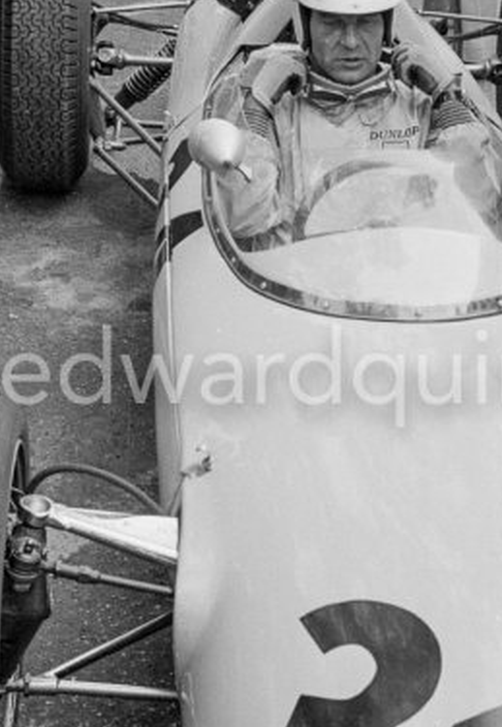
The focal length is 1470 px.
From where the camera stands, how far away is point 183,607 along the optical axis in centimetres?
268

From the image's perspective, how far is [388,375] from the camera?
288 cm

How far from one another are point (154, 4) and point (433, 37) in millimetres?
1436

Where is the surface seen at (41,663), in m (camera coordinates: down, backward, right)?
(0.71, -3.50, -0.49)

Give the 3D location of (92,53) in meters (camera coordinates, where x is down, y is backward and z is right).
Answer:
(-1.11, -5.40, -0.57)

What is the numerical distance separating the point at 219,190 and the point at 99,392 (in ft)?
4.36

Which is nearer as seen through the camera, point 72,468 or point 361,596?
point 361,596

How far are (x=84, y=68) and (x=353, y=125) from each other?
1.54 metres

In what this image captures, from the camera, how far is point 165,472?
3281 millimetres

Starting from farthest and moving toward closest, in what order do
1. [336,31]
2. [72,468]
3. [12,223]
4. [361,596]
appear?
[12,223], [336,31], [72,468], [361,596]

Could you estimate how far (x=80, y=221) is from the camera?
18.7 feet

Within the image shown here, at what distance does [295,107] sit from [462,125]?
53 centimetres

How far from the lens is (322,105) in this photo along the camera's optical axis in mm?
4096

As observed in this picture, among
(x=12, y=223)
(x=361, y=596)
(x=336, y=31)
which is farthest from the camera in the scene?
(x=12, y=223)

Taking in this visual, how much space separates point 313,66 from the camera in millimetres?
4162

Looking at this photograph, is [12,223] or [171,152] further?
[12,223]

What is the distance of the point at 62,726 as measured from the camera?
3.32 m

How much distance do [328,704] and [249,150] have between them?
5.39 ft

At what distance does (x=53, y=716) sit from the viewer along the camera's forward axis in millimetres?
3351

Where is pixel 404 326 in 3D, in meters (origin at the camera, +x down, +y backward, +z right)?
(-0.07, -2.97, 0.31)

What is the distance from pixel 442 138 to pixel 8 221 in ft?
7.78

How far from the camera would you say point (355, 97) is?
409 centimetres
